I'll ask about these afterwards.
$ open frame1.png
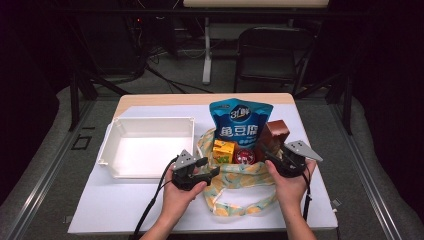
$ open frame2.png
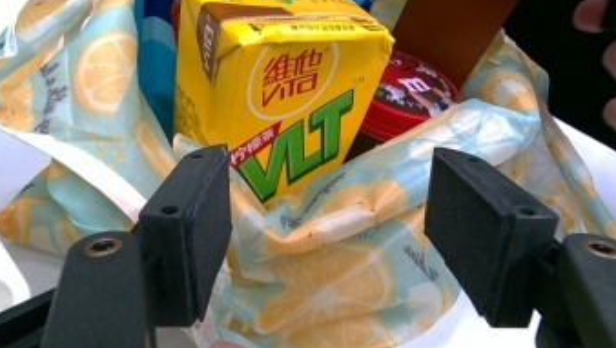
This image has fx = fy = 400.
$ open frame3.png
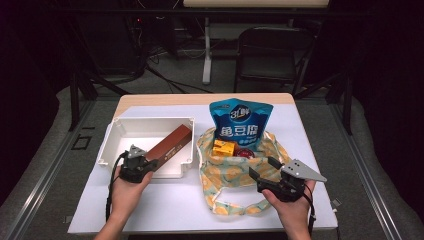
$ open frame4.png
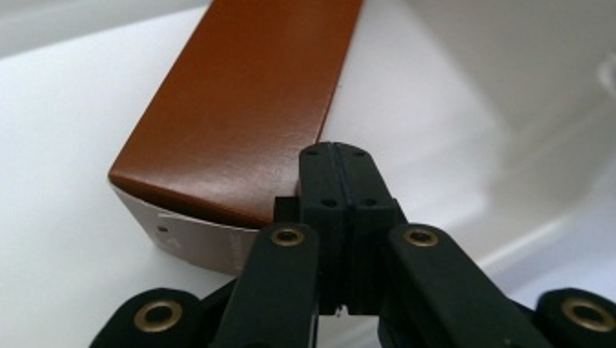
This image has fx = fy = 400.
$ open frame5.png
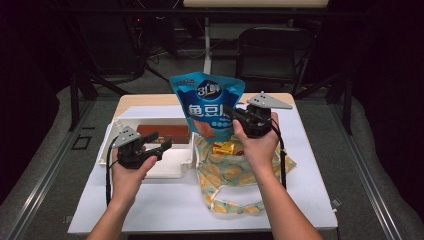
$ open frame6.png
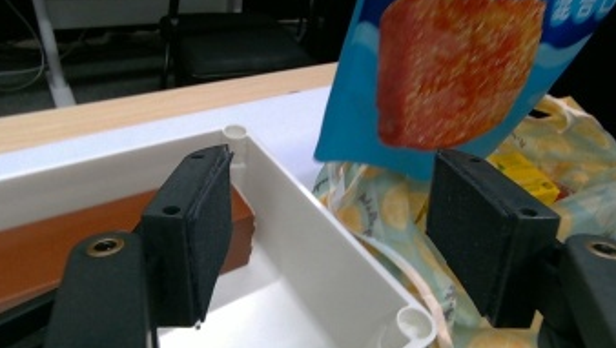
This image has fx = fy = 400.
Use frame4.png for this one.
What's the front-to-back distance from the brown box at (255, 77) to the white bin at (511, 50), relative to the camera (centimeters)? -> Approx. 4.4 cm
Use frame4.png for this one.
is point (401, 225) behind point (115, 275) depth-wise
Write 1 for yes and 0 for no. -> 0
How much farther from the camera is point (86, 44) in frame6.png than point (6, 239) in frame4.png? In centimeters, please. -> 167.0 cm
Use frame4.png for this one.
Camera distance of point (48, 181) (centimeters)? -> Approx. 15.4 cm
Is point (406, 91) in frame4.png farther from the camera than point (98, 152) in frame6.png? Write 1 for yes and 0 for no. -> 0
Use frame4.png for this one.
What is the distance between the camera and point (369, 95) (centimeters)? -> Approx. 18.7 cm
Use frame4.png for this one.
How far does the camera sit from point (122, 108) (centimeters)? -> Approx. 17.3 cm
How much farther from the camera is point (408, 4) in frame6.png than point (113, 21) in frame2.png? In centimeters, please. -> 2.2 cm
